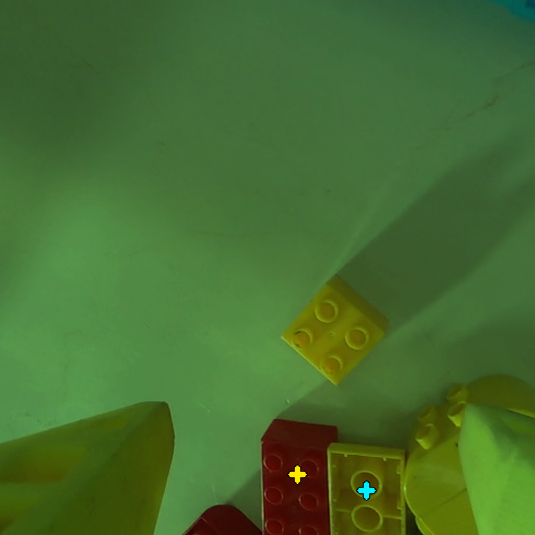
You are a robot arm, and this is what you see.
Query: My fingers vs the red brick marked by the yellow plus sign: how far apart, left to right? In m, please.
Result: left 0.008
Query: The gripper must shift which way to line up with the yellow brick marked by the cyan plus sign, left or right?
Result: right
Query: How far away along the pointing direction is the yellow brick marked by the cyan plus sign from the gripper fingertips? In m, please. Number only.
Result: 0.054
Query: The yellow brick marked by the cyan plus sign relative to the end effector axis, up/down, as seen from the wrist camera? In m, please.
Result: down 0.095
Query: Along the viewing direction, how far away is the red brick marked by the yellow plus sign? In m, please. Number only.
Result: 0.191
